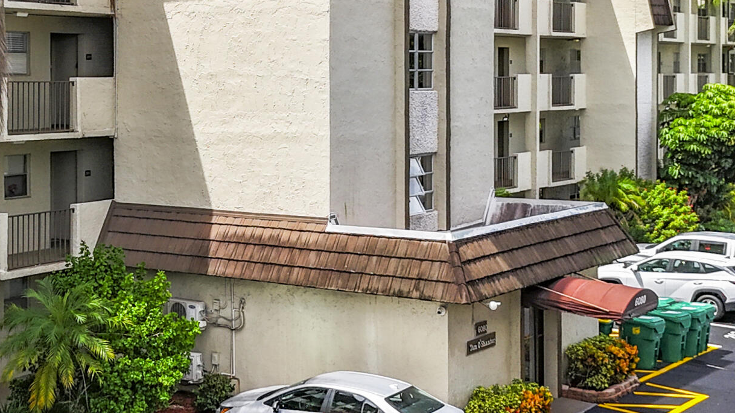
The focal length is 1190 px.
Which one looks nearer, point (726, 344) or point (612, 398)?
point (612, 398)

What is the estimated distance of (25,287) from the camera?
24976mm

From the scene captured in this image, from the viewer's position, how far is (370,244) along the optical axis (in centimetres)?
2290

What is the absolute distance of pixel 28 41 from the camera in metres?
24.8

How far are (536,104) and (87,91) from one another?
747 inches

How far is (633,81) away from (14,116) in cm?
2699

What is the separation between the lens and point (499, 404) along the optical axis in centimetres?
2246

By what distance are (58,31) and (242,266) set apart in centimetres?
699

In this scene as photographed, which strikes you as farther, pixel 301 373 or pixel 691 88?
pixel 691 88

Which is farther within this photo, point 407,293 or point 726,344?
point 726,344

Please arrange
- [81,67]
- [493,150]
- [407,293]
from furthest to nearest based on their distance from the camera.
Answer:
1. [493,150]
2. [81,67]
3. [407,293]

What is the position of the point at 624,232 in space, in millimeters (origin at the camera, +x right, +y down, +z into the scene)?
(5530, 531, 27749)

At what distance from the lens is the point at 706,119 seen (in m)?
45.8

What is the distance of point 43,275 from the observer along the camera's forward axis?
80.4ft

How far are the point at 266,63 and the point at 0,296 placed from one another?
750 centimetres

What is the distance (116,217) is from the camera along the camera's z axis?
25.5 metres

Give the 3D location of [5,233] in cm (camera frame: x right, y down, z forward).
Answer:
(-703, 55, 2254)

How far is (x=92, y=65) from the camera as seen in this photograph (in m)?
26.3

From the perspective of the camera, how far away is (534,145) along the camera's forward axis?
39946mm

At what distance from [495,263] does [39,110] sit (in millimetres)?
9517

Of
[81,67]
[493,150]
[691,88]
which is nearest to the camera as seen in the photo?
[81,67]

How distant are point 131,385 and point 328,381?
3607 mm

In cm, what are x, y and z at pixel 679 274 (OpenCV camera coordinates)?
(836, 179, 3478)
